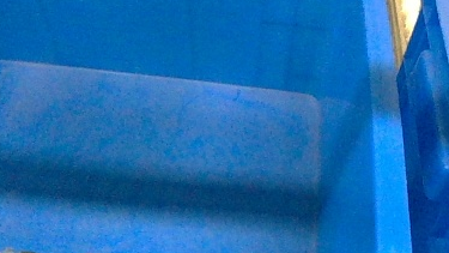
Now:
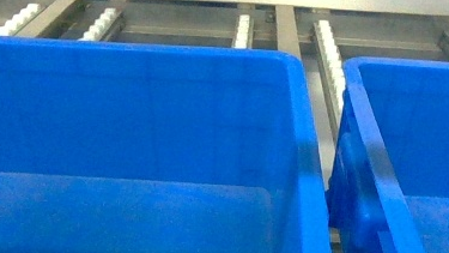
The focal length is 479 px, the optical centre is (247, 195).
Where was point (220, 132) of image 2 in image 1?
[269, 30]
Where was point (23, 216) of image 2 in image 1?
[48, 115]
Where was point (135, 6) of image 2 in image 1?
out of view
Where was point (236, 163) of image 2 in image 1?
[283, 66]
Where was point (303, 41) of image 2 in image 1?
out of view
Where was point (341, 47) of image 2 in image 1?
out of view
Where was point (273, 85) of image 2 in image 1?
out of view
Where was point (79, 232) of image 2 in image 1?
[109, 137]
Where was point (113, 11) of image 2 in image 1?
out of view
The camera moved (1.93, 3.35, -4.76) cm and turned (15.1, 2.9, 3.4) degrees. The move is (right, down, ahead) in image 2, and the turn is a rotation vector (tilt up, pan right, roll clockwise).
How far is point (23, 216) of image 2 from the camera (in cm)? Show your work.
Same point in image 1: (48, 115)
Lens distortion: small
Without the rotation = (48, 115) rotated by (-15.1, -2.9, -3.4) degrees = (19, 255)
Disparity in y = 255 - 216 = 39 px
Pixels from centre = 255 - 195 = 60 px
Depth = (focal length * move down - pixels from centre * move ahead) / disparity = (479 * 3.35 - 60 * (-4.76)) / 39 = (1604.65 - (-285.6)) / 39 = 1890.25 / 39 = 48.5 cm
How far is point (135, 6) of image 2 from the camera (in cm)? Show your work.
Same point in image 1: out of view, so can't triangulate
Estimated depth ≈ 103.5 cm
